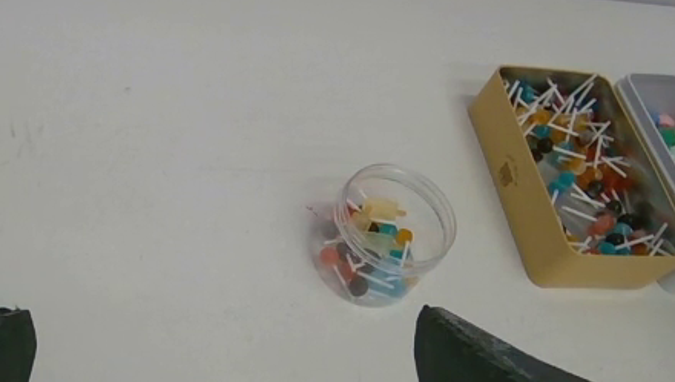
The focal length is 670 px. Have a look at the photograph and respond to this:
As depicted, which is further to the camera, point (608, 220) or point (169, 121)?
point (608, 220)

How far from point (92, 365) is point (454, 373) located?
32.5cm

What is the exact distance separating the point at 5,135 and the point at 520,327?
1.344 ft

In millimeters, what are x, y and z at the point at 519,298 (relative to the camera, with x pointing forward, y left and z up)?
(532, -136, -83)

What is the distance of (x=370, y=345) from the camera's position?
465 millimetres

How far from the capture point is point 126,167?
0.485 m

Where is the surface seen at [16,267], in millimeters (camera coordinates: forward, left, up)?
(411, 212, -50)

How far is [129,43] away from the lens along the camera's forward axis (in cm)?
56.1

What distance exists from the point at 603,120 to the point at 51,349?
51.1cm

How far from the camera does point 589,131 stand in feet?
2.097

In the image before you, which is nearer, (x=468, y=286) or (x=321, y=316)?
(x=321, y=316)

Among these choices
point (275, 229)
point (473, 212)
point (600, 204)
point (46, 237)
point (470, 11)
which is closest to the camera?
point (46, 237)

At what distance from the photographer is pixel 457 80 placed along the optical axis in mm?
664

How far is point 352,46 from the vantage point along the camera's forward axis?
2.122ft

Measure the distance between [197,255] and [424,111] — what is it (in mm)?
265

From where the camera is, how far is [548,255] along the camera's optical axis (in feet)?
1.734

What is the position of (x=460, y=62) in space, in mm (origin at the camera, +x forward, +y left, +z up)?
(683, -115, 123)

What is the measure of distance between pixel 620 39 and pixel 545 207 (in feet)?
1.121

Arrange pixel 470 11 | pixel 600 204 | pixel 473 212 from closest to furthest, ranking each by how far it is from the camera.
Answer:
1. pixel 473 212
2. pixel 600 204
3. pixel 470 11

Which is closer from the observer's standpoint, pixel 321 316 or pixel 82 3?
pixel 321 316

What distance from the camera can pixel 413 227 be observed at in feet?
1.766

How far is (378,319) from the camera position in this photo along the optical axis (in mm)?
480

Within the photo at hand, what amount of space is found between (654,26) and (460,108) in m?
0.319
